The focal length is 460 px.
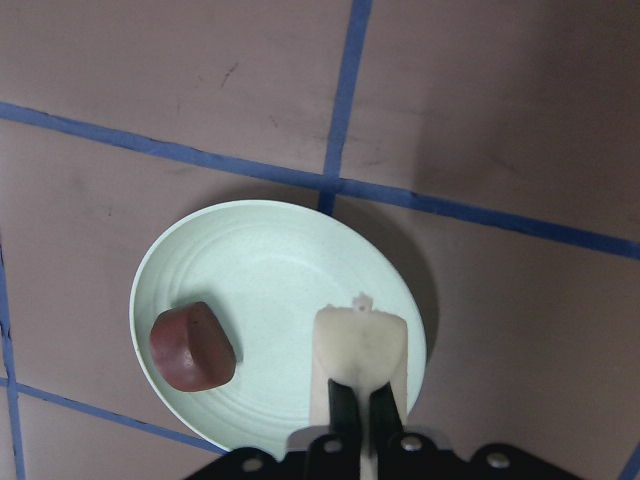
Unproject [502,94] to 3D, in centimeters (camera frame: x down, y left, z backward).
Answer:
(-7.7, -9.4, -24.4)

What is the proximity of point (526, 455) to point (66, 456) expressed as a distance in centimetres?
44.1

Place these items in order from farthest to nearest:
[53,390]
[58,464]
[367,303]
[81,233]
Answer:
1. [58,464]
2. [53,390]
3. [81,233]
4. [367,303]

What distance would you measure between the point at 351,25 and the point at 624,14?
133mm

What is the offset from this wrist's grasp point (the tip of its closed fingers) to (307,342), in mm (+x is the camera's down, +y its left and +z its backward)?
(13, 23, -158)

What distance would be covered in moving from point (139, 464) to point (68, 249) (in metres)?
0.201

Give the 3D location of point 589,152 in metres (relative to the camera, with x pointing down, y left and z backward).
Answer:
(-0.046, -0.141, -0.246)

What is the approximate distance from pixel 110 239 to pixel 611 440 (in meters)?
0.365

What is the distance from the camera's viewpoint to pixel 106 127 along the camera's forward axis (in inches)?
11.66

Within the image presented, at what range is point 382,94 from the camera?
25.6 centimetres

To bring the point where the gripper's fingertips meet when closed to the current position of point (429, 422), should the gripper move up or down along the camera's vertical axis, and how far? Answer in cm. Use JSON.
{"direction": "down", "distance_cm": 7.1}

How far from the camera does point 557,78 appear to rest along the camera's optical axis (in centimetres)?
23.7

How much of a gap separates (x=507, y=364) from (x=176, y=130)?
0.257 metres

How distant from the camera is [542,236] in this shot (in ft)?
0.871

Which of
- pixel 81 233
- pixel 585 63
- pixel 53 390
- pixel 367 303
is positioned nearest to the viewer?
pixel 585 63

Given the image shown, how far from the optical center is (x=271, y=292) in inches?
12.23

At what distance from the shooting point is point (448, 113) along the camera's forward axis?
25.3cm

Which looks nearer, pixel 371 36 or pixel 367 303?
pixel 371 36

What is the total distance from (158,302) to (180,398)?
74 mm

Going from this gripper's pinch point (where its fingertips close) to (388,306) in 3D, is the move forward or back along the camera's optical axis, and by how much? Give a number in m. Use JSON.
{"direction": "forward", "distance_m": 0.131}

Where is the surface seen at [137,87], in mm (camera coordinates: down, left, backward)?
(-93, 114, -283)

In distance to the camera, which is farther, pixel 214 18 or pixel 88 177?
pixel 88 177

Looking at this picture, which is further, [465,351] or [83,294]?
[83,294]

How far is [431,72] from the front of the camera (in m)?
0.248

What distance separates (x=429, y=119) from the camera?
0.256m

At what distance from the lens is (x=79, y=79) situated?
0.947 feet

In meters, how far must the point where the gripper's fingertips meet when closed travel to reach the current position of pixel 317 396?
0.015
